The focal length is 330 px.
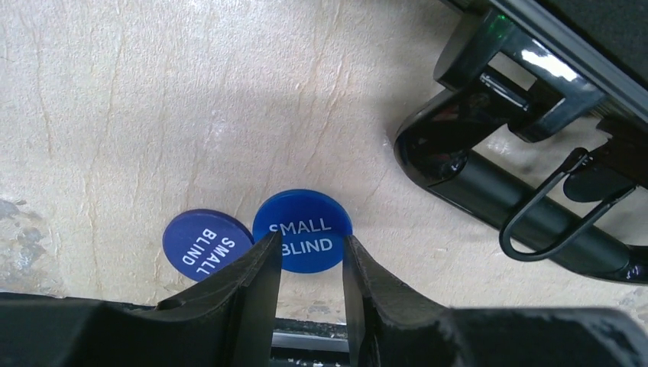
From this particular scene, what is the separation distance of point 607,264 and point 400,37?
0.127m

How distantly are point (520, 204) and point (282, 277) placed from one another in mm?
120

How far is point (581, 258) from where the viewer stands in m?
0.138

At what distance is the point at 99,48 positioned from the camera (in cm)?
12.4

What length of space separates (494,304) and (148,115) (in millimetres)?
200

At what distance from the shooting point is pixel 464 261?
169 millimetres

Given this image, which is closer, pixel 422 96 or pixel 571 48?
pixel 571 48

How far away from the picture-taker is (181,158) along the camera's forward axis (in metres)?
0.146

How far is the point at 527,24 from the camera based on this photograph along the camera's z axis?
69 millimetres

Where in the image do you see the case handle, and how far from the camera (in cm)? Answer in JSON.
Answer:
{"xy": [489, 192], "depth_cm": 12.2}

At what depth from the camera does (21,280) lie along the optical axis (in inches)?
7.39

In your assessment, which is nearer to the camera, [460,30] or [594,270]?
[460,30]

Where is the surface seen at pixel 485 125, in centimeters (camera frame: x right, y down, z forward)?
(4.5, -1.8, 9.4)

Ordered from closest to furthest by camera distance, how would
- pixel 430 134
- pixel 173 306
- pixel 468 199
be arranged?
pixel 173 306 < pixel 430 134 < pixel 468 199

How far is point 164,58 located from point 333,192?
8.7 centimetres

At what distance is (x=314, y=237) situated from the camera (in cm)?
16.0

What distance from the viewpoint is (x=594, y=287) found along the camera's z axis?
174 mm

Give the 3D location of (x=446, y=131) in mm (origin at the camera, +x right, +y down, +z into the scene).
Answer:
(37, -17, 102)
